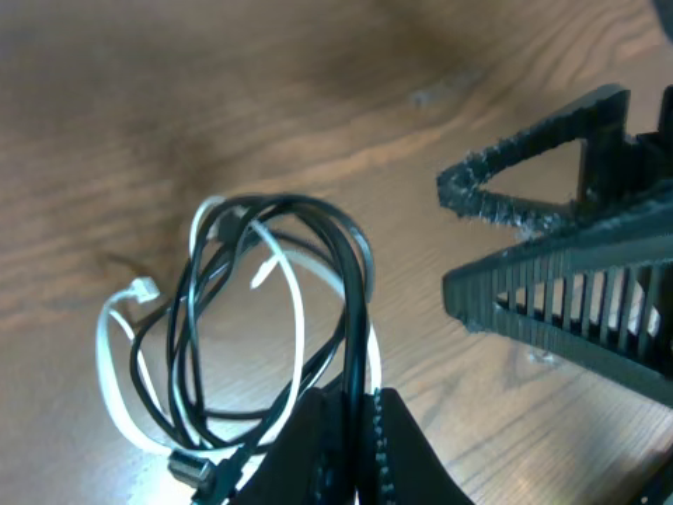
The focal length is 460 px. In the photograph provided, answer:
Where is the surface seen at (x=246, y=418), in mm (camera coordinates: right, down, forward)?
(-62, 114, 315)

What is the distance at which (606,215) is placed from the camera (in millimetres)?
114

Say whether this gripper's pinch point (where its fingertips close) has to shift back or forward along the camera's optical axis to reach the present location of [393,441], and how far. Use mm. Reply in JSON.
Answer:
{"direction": "back", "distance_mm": 25}

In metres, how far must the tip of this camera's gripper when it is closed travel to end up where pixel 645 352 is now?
0.087

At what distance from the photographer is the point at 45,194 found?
0.950 ft

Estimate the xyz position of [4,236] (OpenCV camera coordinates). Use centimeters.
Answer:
(-20.0, -1.0, 28.0)

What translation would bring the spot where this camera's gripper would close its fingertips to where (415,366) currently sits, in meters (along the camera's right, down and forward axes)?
(0.061, 0.058, 0.269)

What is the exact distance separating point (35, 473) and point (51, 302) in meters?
0.101

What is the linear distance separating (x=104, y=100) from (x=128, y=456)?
0.759 feet

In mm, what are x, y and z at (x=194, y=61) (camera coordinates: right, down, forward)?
(-102, -137, 329)

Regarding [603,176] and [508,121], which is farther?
[508,121]

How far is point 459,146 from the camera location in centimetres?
40.0

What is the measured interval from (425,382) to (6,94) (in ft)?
1.154

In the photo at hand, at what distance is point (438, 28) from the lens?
1.331ft

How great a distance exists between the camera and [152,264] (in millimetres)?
306

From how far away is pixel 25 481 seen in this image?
0.271 m

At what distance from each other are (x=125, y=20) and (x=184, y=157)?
0.102 metres

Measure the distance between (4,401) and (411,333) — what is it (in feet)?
0.895

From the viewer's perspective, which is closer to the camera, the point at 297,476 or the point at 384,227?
the point at 297,476

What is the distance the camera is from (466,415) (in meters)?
0.376

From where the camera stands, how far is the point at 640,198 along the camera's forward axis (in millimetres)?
111

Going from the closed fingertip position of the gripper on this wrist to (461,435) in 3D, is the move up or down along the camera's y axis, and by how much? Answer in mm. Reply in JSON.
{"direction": "down", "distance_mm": 118}

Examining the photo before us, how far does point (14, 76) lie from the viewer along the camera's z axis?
0.952ft

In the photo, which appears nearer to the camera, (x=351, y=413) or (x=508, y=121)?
(x=351, y=413)

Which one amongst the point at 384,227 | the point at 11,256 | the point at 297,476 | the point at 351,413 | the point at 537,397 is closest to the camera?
the point at 297,476

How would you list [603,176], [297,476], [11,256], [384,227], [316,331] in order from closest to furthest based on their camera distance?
1. [297,476]
2. [603,176]
3. [11,256]
4. [316,331]
5. [384,227]

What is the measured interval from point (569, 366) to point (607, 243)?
1.193ft
